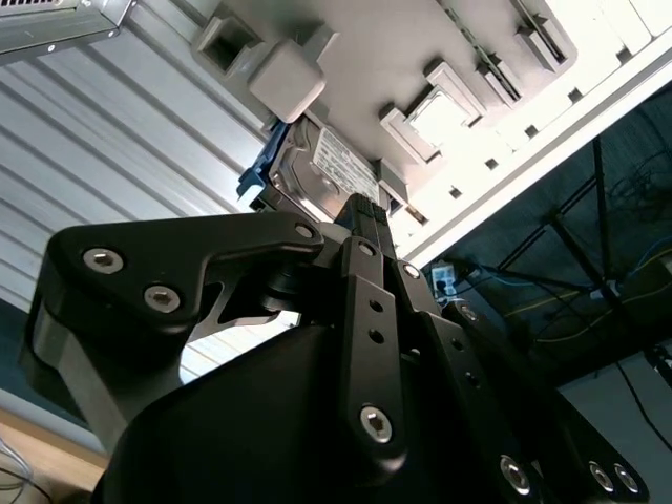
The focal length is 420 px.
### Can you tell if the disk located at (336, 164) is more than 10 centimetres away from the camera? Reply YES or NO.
YES

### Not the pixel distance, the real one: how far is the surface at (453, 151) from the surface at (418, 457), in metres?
0.315 metres

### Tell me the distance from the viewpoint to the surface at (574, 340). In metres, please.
1.560 metres

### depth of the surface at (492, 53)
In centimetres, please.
30.6 centimetres

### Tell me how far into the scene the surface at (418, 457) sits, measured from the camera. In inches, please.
2.8 inches

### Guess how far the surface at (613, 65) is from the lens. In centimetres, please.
31.3 centimetres

